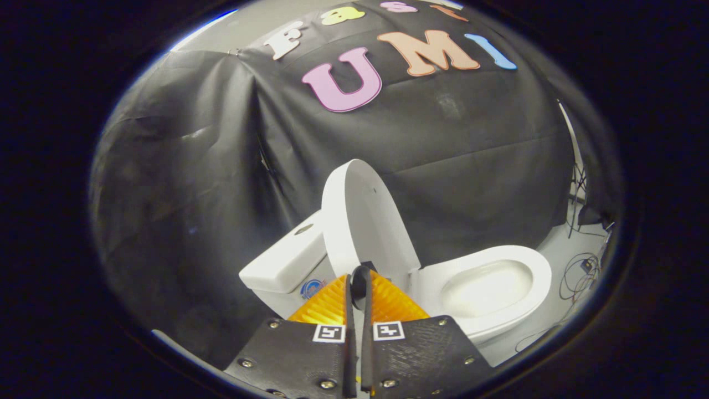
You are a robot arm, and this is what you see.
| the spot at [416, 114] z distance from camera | 0.37 m |
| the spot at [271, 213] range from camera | 0.48 m |
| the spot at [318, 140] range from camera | 0.47 m |
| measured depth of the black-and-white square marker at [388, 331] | 0.06 m |
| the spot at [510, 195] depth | 0.37 m |
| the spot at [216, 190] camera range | 0.38 m |
